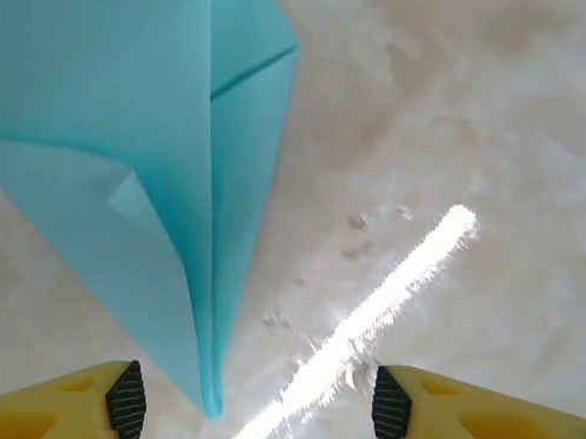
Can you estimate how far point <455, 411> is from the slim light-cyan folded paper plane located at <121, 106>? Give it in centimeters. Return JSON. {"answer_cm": 12.4}
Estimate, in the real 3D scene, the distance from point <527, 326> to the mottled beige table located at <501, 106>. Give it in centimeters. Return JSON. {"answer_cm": 8.2}
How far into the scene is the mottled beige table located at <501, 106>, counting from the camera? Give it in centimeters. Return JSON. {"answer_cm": 17.0}
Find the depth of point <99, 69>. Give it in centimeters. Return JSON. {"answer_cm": 14.4}
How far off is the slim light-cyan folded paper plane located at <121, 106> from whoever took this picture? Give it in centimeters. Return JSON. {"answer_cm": 14.3}
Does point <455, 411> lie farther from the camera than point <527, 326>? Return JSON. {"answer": false}
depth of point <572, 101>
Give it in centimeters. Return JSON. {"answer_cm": 17.2}
